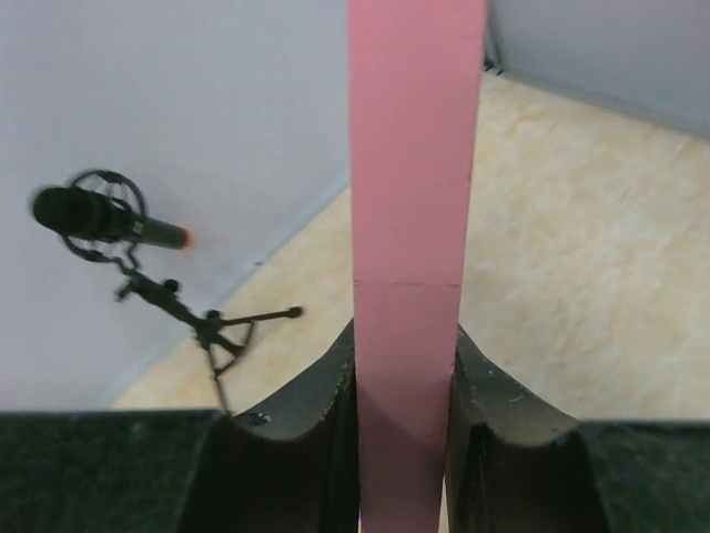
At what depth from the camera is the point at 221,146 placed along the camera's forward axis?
68.1 centimetres

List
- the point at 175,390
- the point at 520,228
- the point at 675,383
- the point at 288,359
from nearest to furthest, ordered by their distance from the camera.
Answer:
the point at 675,383
the point at 520,228
the point at 288,359
the point at 175,390

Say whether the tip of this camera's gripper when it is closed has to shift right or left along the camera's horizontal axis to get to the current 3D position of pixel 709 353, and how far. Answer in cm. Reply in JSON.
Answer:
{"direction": "right", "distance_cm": 31.9}

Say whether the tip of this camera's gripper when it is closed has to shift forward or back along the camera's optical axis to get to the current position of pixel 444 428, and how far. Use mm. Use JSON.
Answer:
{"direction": "back", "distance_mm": 49}

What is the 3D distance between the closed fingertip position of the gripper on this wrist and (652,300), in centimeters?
43.5

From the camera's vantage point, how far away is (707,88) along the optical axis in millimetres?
564

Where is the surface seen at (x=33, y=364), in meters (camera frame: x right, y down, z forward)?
(-0.424, 0.130, 0.680)

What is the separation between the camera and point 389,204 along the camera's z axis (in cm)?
7.7

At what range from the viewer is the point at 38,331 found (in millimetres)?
665

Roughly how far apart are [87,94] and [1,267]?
22.8 cm

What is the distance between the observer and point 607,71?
2.215 feet

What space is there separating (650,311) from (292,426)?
0.503 meters

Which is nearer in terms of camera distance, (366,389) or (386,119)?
(386,119)

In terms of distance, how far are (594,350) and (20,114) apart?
2.155ft

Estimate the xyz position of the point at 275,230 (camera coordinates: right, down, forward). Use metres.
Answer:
(-0.124, -0.058, 0.788)

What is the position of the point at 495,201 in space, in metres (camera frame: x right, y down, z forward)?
(0.191, -0.088, 0.634)

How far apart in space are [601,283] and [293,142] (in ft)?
1.570

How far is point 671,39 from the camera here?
56.1cm

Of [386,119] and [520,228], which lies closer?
[386,119]

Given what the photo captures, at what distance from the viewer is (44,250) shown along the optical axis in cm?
62.5

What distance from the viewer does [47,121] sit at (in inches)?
22.28

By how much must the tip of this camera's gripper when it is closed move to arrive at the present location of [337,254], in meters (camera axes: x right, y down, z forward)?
(-0.039, -0.036, 0.560)

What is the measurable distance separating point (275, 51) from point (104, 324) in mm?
446

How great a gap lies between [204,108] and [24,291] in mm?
318

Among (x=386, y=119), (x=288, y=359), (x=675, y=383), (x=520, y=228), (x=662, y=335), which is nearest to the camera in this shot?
(x=386, y=119)

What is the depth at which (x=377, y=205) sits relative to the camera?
0.078 meters

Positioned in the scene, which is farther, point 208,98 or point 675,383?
point 208,98
